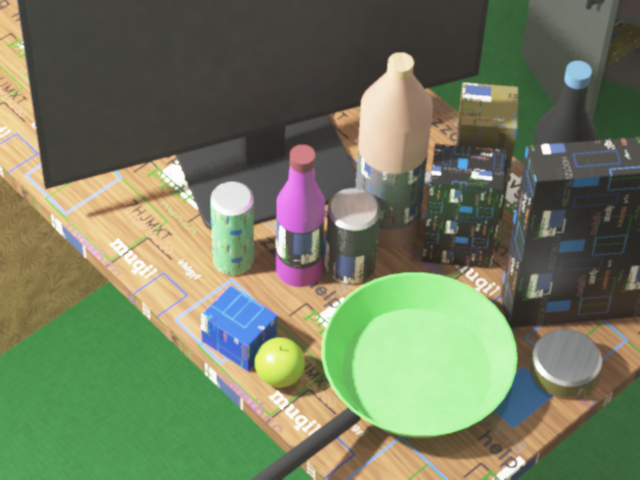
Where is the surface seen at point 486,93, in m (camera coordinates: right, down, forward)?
(0.211, -0.186, 2.347)

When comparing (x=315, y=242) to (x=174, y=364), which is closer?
(x=315, y=242)

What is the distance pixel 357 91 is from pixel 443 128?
0.573ft

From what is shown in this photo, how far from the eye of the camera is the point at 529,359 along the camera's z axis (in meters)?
2.327

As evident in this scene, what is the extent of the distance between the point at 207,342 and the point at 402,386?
0.822 ft

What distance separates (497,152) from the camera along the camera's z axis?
2313 mm

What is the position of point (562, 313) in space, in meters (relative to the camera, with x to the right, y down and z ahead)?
(0.307, 0.093, 2.342)

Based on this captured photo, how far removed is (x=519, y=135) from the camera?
3.791 metres

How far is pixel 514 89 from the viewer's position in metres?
2.353

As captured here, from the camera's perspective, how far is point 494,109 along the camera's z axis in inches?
91.78

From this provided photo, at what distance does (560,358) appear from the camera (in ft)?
7.503

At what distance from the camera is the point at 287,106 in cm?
240.8

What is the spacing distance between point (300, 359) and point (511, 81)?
1.738 metres

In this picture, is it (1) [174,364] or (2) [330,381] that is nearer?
(2) [330,381]

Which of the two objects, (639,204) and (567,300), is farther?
(567,300)

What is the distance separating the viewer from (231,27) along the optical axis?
2.253m

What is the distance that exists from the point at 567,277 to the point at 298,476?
1.135m

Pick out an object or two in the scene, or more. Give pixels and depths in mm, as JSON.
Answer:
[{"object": "bottle", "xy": [300, 222], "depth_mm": 2277}]
